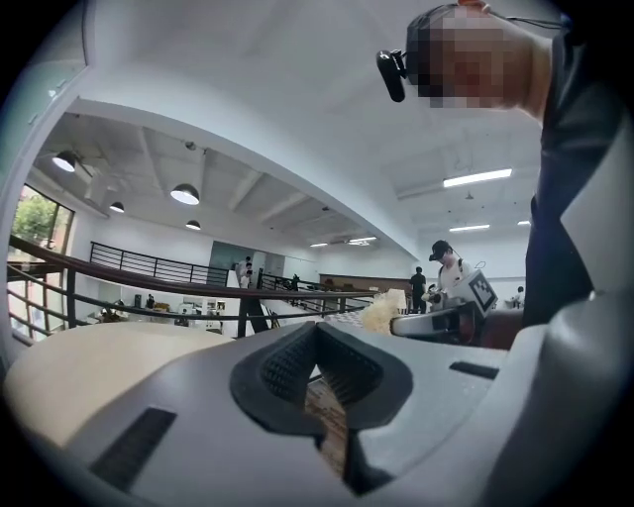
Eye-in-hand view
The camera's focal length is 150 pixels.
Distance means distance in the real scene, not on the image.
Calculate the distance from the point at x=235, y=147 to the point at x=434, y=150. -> Close to 117 inches.
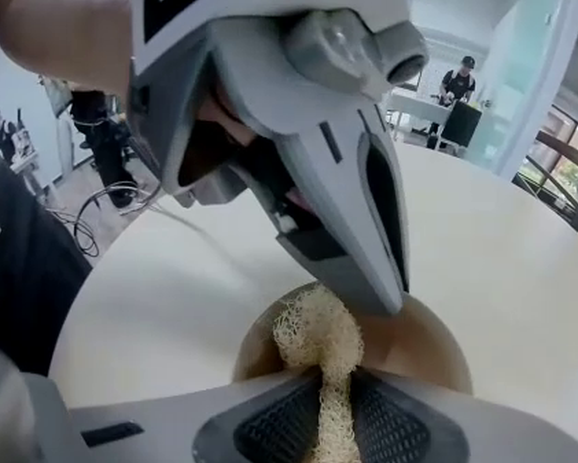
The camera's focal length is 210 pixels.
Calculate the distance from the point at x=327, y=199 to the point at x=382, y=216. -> Close to 2 inches.
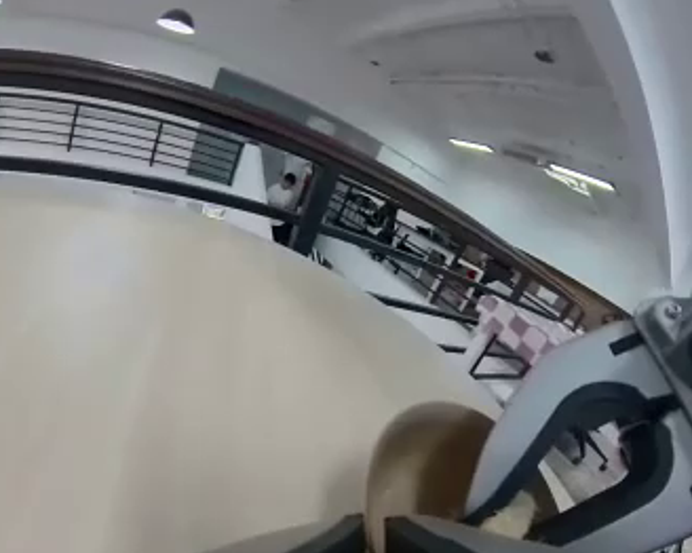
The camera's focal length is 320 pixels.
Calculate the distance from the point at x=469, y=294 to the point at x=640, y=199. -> Close to 127 inches.
